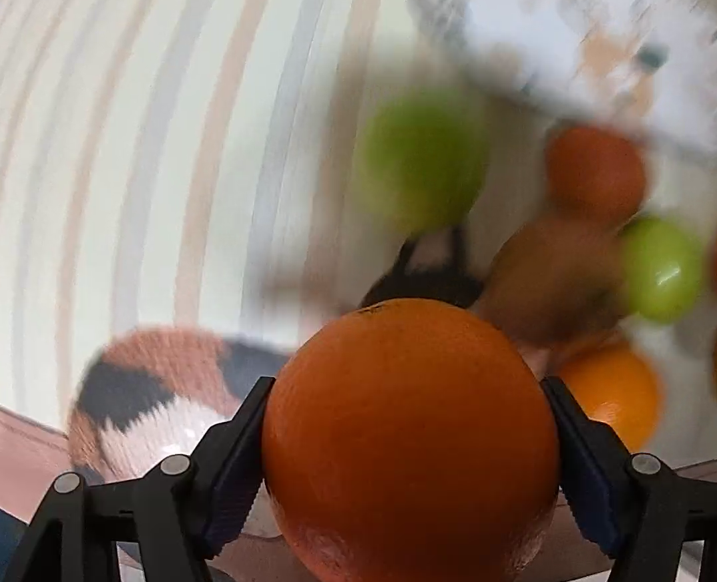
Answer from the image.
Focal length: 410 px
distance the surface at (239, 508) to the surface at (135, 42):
283 millimeters
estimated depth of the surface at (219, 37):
215 millimeters
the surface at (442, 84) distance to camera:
221 millimeters
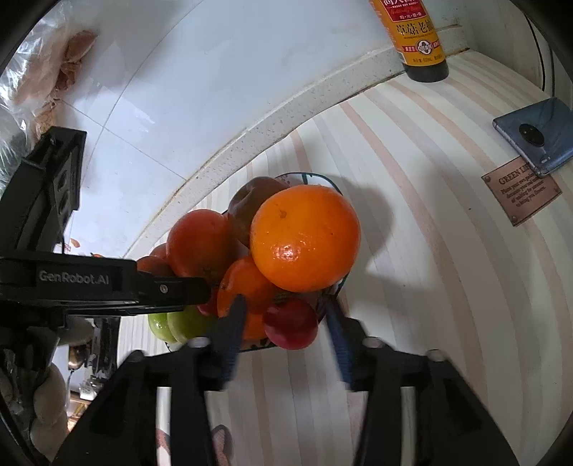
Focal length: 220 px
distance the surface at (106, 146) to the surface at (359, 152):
375 millimeters
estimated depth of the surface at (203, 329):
177 millimeters
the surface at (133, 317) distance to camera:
406 millimeters
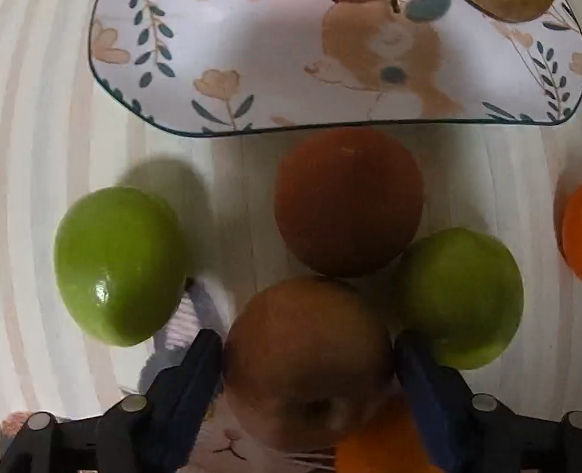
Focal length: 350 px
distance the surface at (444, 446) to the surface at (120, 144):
175 millimeters
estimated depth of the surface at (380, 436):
112 millimeters
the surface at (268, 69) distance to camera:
144 millimeters
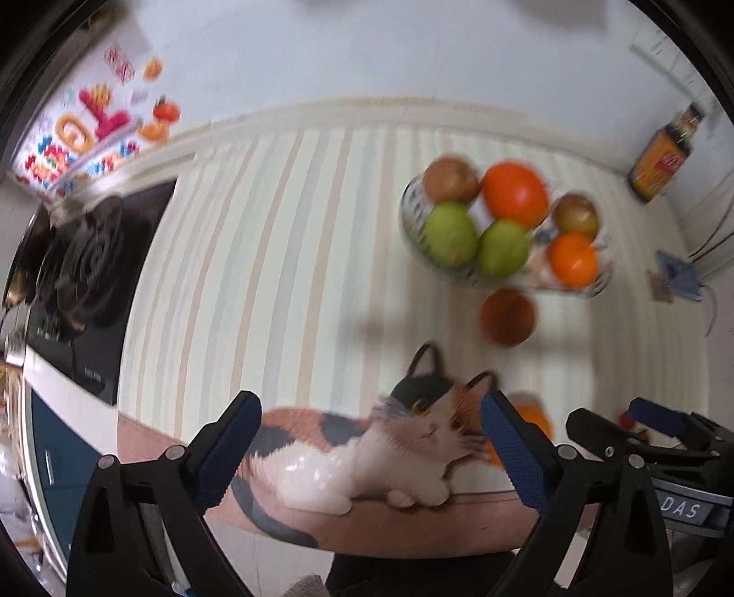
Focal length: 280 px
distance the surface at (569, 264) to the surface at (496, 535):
289 millimeters
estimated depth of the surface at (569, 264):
226 millimeters
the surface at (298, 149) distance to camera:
358 millimeters
